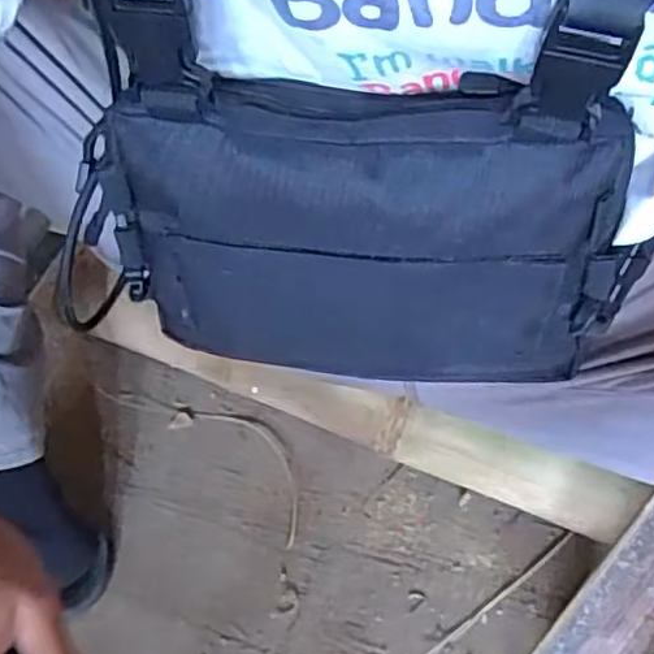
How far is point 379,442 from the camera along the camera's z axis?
24.72 inches

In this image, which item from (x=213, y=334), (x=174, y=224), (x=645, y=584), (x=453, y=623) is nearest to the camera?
(x=645, y=584)

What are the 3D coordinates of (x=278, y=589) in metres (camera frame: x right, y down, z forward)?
(-0.036, 0.201, 0.621)

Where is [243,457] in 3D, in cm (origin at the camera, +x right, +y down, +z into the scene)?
(-7.1, 11.1, 68.8)

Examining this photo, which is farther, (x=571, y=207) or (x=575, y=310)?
(x=575, y=310)

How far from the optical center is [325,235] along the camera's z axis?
0.36 meters

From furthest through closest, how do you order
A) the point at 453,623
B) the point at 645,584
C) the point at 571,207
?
the point at 453,623 → the point at 571,207 → the point at 645,584

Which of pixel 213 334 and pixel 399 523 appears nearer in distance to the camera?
pixel 213 334

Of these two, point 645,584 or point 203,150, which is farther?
point 203,150

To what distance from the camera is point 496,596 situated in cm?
60.9

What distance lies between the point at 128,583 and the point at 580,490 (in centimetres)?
35.2

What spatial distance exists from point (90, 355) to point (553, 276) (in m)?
0.53

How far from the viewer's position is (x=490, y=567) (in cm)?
62.1

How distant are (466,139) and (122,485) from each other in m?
0.47

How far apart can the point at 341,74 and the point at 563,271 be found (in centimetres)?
13.7

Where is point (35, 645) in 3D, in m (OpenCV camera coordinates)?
(-0.122, 0.134, 0.348)

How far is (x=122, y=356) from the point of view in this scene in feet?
2.52

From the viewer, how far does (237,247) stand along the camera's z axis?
36.8cm

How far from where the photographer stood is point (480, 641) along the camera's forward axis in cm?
58.8

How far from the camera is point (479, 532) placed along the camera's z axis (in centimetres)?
63.9

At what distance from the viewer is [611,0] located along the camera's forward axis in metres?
0.26

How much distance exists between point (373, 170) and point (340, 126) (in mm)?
26

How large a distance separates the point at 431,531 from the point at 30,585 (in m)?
0.36
